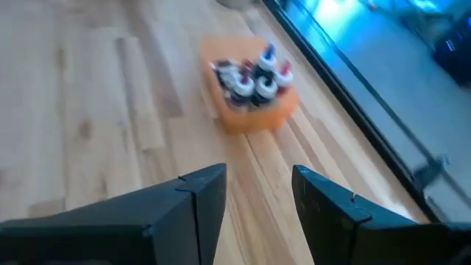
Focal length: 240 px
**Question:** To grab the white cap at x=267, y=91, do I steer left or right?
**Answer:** Right!

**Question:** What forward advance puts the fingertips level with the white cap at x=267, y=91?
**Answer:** Still 252 mm.

